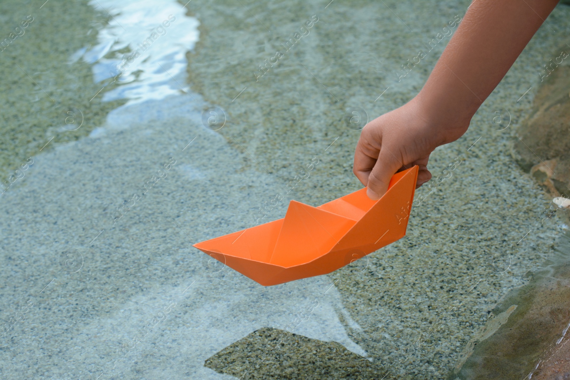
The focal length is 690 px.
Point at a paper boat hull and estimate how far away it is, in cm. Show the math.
Location: (319, 234)
Edge pixels: (221, 262), (411, 206)
Size in the image = √((411 − 221)² + (262 − 206)²) = 198 px
Actual size ≈ 15.5 cm
Depth = focal length × actual size ÷ size in the image = 690 × 15.5 ÷ 198 = 54.0 cm
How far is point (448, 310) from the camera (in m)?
0.570
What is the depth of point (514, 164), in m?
0.717
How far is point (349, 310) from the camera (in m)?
0.579
